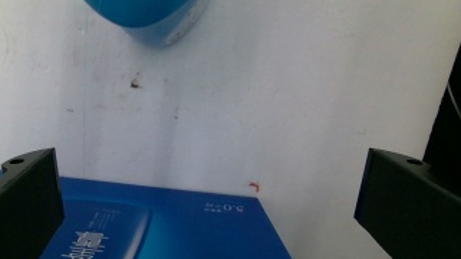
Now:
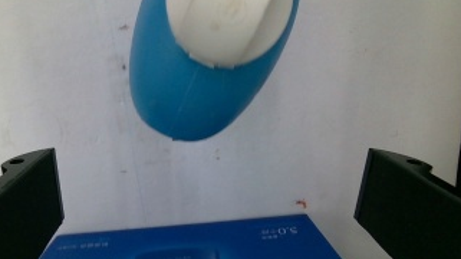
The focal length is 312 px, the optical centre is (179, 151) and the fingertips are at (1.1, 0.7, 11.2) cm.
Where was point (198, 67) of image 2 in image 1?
out of view
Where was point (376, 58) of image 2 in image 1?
[361, 45]
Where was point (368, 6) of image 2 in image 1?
out of view
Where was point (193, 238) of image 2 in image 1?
[130, 196]
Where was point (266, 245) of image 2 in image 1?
[207, 217]
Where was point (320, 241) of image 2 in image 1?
[266, 225]
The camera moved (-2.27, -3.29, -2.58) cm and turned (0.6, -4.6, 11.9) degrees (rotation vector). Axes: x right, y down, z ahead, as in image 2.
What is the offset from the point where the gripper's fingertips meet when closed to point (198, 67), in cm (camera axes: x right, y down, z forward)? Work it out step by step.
Same point in image 1: out of view, so can't triangulate
Estimated depth: about 12.4 cm
Right of the camera = (x - centre x) * depth / focal length = (198 - 179) * 12.4 / 312 = 0.8 cm
Down from the camera = (y - centre y) * depth / focal length = (67 - 151) * 12.4 / 312 = -3.3 cm
From the fingertips = (right, down, depth) - fingertips = (0.8, -3.3, 12.4) - (1.1, 0.7, 11.2) = (-0.3, -4.0, 1.2) cm
Between the fingers? no
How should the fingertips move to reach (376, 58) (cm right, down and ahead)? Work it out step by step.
Same point in image 1: (361, 45)
Lens distortion: small
Without the rotation = (361, 45) rotated by (-0.6, 4.6, -11.9) degrees = (368, 4)
Shift in y = 4 - 58 = -54 px
Pixels from centre = 4 - 151 = -147 px
Depth = (focal length * move down - pixels from centre * move ahead) / shift = (312 * (-3.29) - (-147) * (-2.58)) / (-54) = (-1026.48 - 379.26) / (-54) = -1405.74 / (-54) = 26.0 cm
Right of the camera: about 16.6 cm
Down from the camera: about -7.9 cm
From the fingertips = (right, down, depth) - fingertips = (16.6, -7.9, 26.0) - (1.1, 0.7, 11.2) = (15.5, -8.6, 14.8) cm
Between the fingers? no
